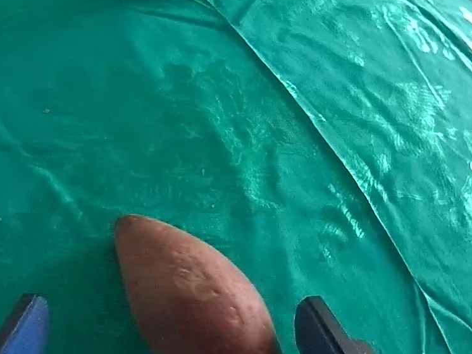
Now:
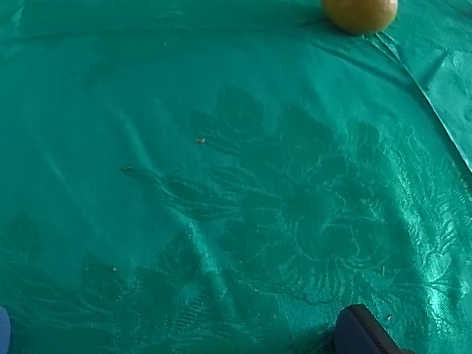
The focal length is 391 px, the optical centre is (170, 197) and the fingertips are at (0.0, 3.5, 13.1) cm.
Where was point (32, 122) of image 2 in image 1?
out of view
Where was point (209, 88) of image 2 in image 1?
[48, 67]
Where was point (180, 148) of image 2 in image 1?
[31, 121]
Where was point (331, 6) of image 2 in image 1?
out of view
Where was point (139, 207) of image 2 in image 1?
[9, 170]
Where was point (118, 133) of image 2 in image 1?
out of view
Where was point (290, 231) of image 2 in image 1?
[122, 159]
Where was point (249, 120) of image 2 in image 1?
[82, 85]
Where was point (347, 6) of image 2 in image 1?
out of view
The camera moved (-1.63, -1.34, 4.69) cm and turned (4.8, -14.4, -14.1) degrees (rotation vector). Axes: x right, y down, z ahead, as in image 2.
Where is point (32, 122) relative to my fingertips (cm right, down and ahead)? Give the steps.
Same point in image 1: out of view, so can't triangulate
Estimated depth ≈ 16.4 cm
Right of the camera ≈ -6.1 cm
Down from the camera ≈ -3.3 cm
Offset = (right, down, depth) − fingertips = (-6.1, -3.3, 16.4) − (0.0, 3.5, 13.1) = (-6.1, -6.8, 3.3) cm
Would the fingertips close on that exact spot? no
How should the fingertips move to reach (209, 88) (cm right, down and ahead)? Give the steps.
Same point in image 1: (48, 67)
Lens distortion: too large to triangulate
Estimated depth ≈ 17.7 cm
Right of the camera ≈ 1.8 cm
Down from the camera ≈ -5.1 cm
Offset = (right, down, depth) − fingertips = (1.8, -5.1, 17.7) − (0.0, 3.5, 13.1) = (1.8, -8.6, 4.6) cm
Would the fingertips close on that exact spot? no
